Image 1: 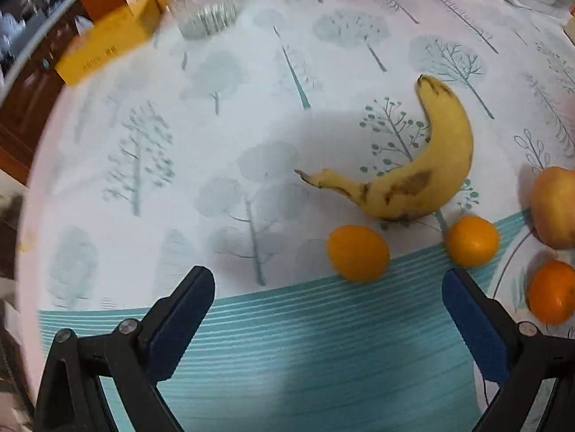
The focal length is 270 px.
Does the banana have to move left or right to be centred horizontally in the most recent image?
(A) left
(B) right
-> (A)
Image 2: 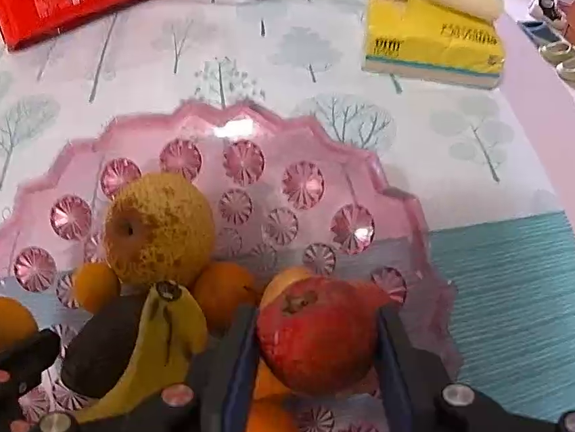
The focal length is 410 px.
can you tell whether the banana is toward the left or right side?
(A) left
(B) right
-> (A)
